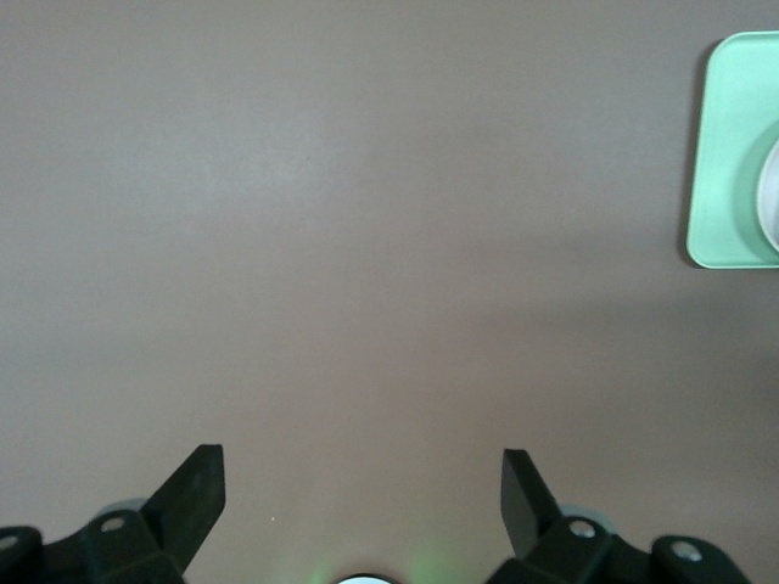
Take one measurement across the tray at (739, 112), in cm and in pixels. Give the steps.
Actual size ≈ 26.7 cm
Opposite edges: (732, 35), (732, 268)
Apparent size = 268 - 35 = 233 px
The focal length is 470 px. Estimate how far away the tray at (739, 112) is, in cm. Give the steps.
Depth = focal length * actual size / apparent size = 470 * 26.7 / 233 = 53.9 cm
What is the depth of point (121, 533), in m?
0.10
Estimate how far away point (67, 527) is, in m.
0.70
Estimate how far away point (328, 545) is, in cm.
69.1
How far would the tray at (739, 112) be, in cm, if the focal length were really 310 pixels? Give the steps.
Depth = focal length * actual size / apparent size = 310 * 26.7 / 233 = 35.5 cm
